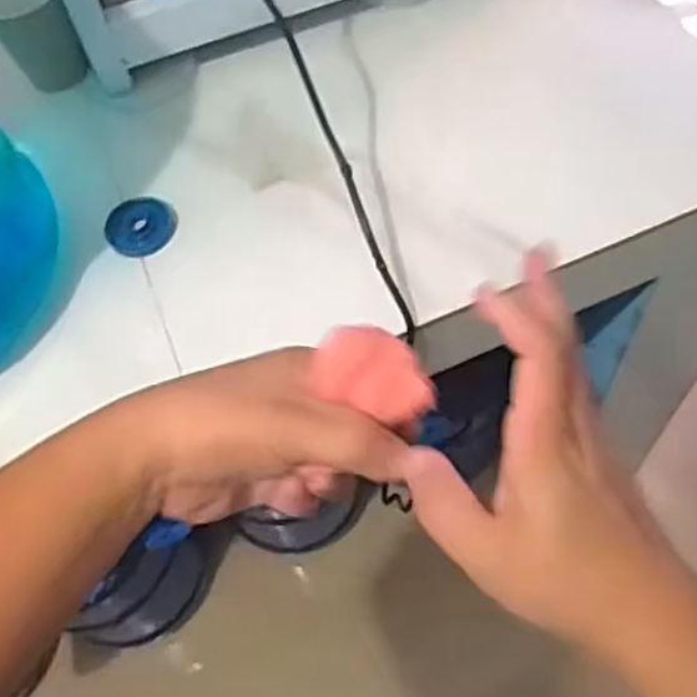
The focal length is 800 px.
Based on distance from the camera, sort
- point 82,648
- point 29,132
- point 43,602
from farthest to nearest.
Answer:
point 82,648 → point 29,132 → point 43,602

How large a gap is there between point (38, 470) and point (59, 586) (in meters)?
0.049

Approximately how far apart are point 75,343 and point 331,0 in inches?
15.82

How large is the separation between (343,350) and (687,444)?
51.64 inches

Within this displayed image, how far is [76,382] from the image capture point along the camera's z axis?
63.5 centimetres

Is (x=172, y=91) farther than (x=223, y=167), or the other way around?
(x=172, y=91)

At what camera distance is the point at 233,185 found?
2.219 feet

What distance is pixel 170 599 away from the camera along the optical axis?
4.546 feet

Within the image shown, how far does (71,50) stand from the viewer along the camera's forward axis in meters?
0.727

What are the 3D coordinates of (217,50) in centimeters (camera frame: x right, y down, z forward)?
(-13.1, -29.8, 77.0)

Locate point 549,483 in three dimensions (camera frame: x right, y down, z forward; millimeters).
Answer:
(84, 55, 341)

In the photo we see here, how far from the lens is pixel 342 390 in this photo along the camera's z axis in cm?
38.4

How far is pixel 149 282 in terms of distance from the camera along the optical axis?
0.658 metres

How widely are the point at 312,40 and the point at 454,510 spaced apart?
1.837 feet

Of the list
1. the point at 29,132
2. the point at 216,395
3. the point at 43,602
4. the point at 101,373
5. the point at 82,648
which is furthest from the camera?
the point at 82,648

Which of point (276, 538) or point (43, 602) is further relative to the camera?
point (276, 538)

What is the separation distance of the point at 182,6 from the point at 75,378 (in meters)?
0.345

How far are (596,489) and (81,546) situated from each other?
220 millimetres

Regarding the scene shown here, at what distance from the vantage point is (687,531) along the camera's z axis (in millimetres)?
1515

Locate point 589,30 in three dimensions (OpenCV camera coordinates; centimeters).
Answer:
(27.4, -36.2, 86.9)

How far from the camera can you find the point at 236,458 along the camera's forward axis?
1.203ft

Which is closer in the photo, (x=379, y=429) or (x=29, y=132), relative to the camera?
(x=379, y=429)

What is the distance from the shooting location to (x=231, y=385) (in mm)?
393
